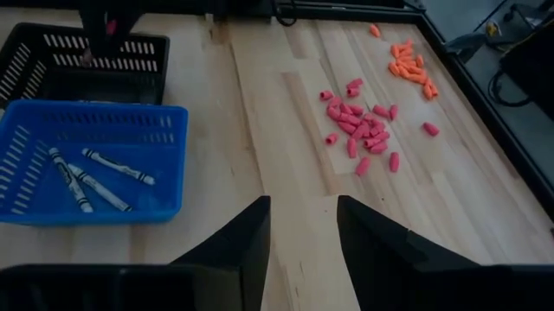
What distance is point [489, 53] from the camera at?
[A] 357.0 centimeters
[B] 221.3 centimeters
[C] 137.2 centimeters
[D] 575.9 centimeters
[B]
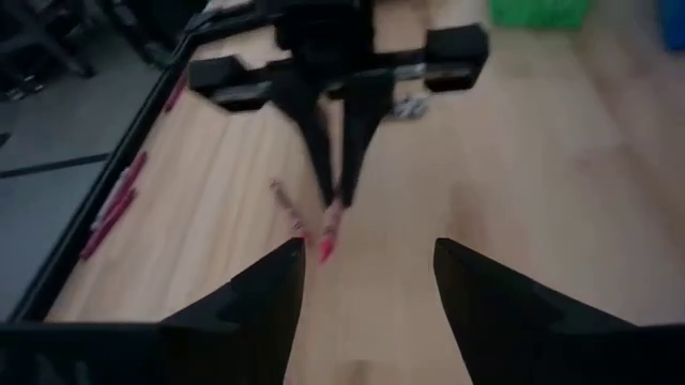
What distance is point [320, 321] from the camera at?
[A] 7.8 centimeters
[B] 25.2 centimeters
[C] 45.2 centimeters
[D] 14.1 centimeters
[B]
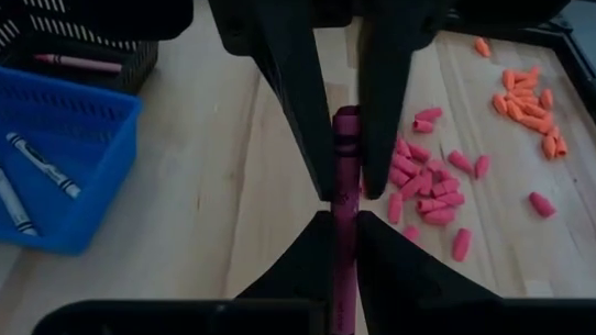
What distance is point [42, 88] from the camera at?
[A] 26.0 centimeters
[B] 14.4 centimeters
[A]
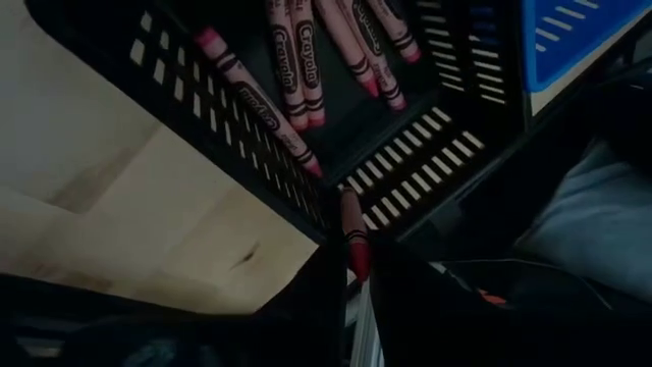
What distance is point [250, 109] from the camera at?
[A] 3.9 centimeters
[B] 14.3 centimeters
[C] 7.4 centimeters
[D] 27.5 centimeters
[B]
